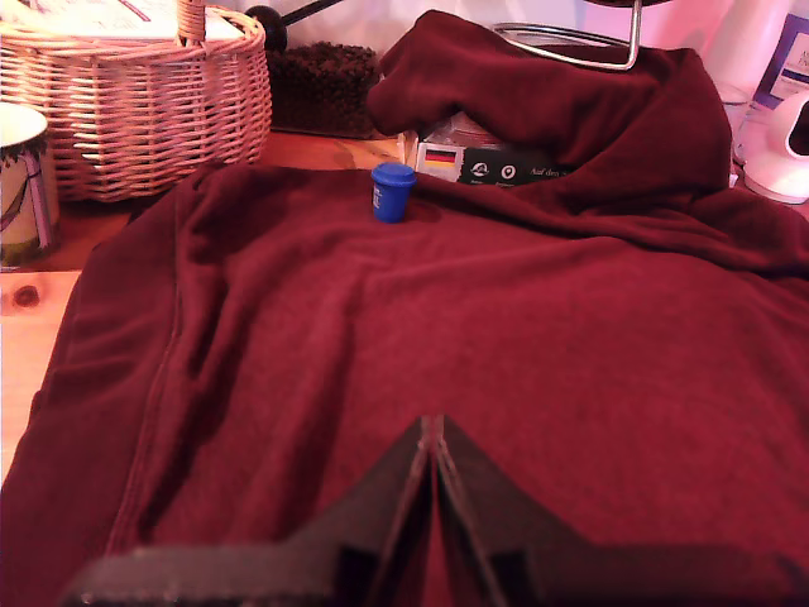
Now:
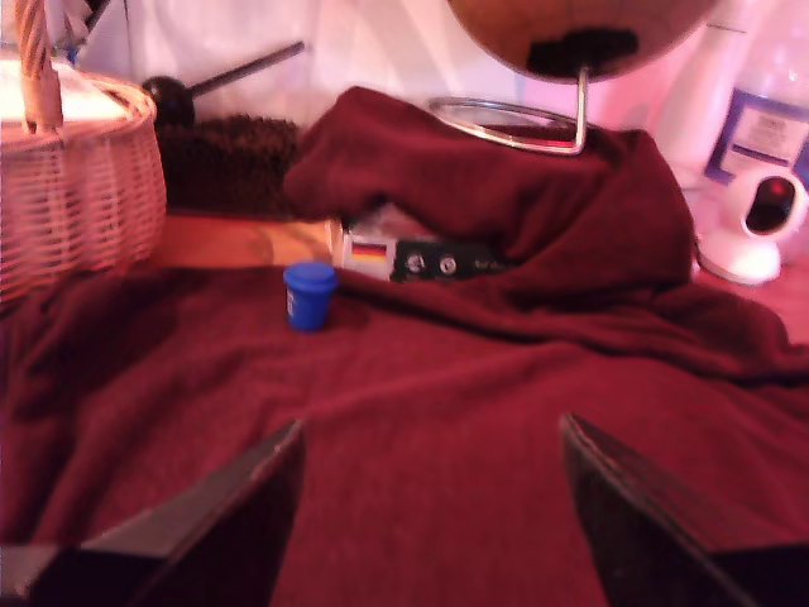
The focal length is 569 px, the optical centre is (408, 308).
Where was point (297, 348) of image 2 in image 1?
[383, 232]
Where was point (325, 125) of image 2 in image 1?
[405, 45]
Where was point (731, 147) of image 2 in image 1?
[781, 72]
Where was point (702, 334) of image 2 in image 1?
[734, 234]
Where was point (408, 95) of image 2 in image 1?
[476, 21]
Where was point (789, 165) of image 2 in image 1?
out of view
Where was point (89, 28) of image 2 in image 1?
out of view
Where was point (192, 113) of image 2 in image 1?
[285, 39]
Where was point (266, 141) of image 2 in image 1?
[347, 65]
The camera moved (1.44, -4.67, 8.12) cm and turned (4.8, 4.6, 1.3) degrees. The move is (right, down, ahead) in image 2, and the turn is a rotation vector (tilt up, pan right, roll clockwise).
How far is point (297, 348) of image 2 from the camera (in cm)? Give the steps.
In image 1: (383, 232)
Lens distortion: small
With the camera's turn undone = (383, 232) rotated by (-4.8, -4.6, -1.3) degrees = (336, 281)
Parallax in y = 281 - 348 = -67 px
Pixels from centre = 281 - 308 = -27 px
Depth = (focal length * move down - pixels from centre * move ahead) / parallax = (569 * (-4.67) - (-27) * 8.12) / (-67) = (-2657.23 - (-219.24)) / (-67) = -2437.99 / (-67) = 36.4 cm
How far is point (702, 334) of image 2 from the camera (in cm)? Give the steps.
In image 1: (734, 234)
Lens distortion: small
With the camera's turn undone = (734, 234) rotated by (-4.8, -4.6, -1.3) degrees = (673, 278)
Parallax in y = 278 - 334 = -56 px
Pixels from centre = 278 - 308 = -30 px
Depth = (focal length * move down - pixels from centre * move ahead) / parallax = (569 * (-4.67) - (-30) * 8.12) / (-56) = (-2657.23 - (-243.6)) / (-56) = -2413.63 / (-56) = 43.1 cm
